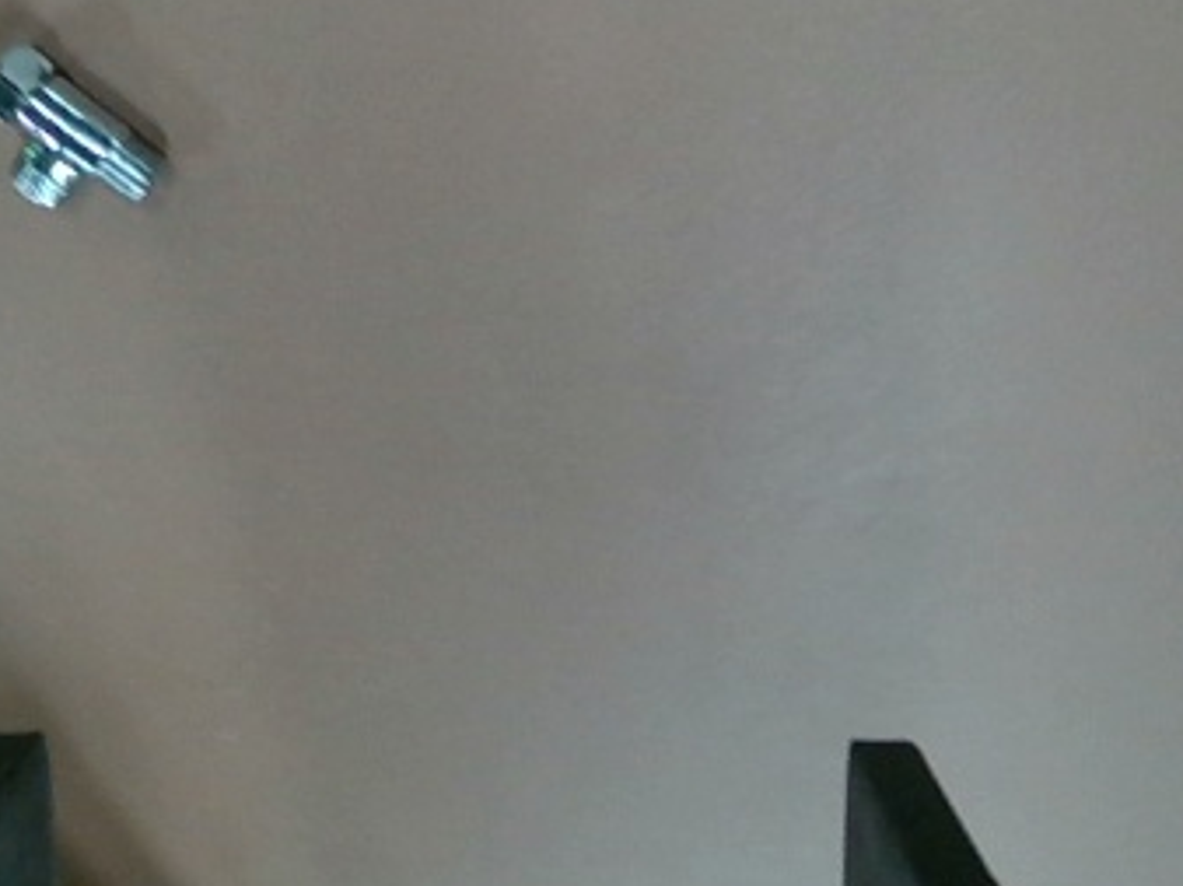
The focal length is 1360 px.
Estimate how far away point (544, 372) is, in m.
0.455
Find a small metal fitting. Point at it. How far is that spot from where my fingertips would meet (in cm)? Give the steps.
Where the fingertips would meet: at (447, 815), depth ≈ 16.4 cm
Small metal fitting: at (75, 138), depth ≈ 42.2 cm
Ahead = object depth - fingertip depth = 42.2 - 16.4 = 25.8 cm
Right of the fingertips ≈ -13.2 cm
Down from the fingertips ≈ -11.3 cm
Total distance = √(ahead² + right² + down²) = √(25.8² + (-13.2)² + (-11.3)²) = 31.1 cm
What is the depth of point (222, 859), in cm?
58.8
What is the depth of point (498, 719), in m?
0.527
